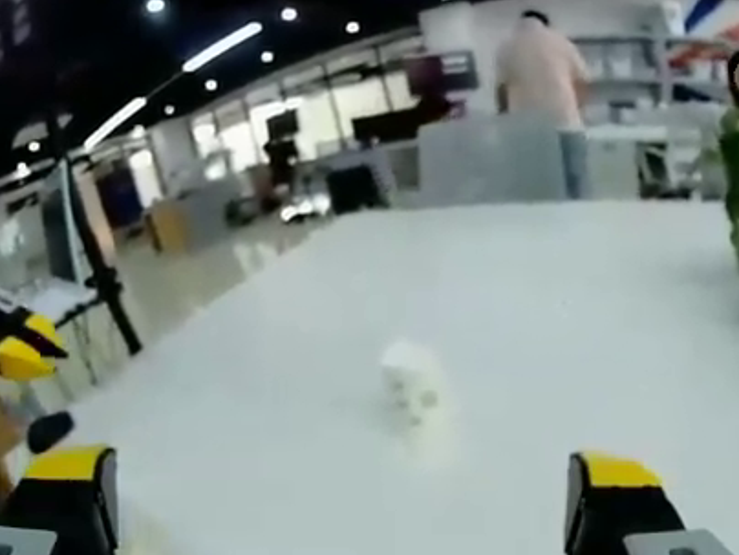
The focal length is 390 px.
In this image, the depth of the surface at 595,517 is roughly 7 cm.
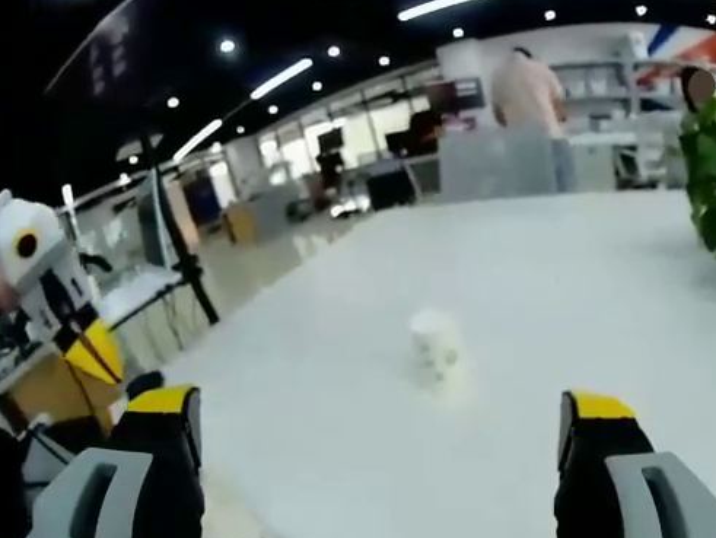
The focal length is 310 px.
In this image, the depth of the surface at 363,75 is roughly 504 cm.
